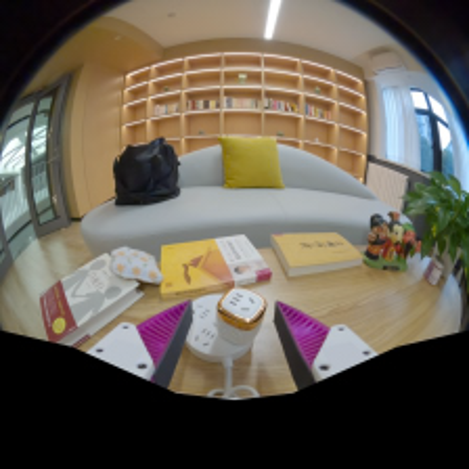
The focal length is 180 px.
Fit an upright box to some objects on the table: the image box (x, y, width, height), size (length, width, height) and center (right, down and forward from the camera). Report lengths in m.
1. white power strip: [218, 287, 48, 58]; [0.042, 0.039, 0.089]; [0.008, 0.110, 0.190] m

